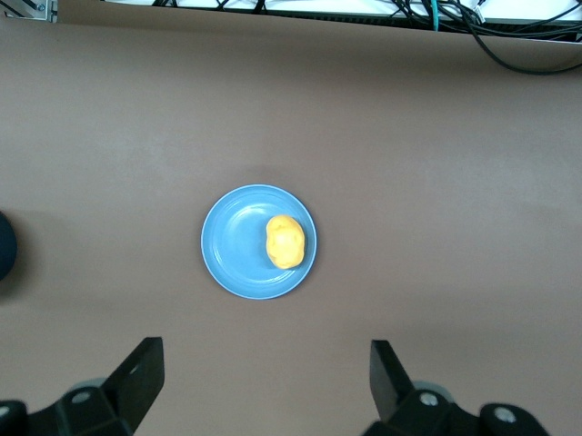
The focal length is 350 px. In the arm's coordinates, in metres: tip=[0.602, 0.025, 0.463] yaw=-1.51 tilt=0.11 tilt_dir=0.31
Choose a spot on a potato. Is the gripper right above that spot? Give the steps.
Potato: at (285, 241)
Spot straight below the gripper: (291, 257)
Error right in the image ~ -0.009 m
Error up in the image ~ 0.025 m
Image right, in the arm's axes = (cos(yaw), sin(yaw)) = (cos(-1.51), sin(-1.51)) = (0.061, -0.998)
Image up, in the arm's axes = (-sin(yaw), cos(yaw)) = (0.998, 0.061)
Move = error right * image right + error up * image up = -0.009 * (0.061, -0.998) + 0.025 * (0.998, 0.061) = (0.024, 0.011) m
New position = tip + move = (0.602, 0.025) + (0.024, 0.011) = (0.626, 0.036) m
Distance to move = sqrt(0.024**2 + 0.011**2) = 0.026 m
Lined up (within 0.02 m)? 0.026 >= 0.02, so no
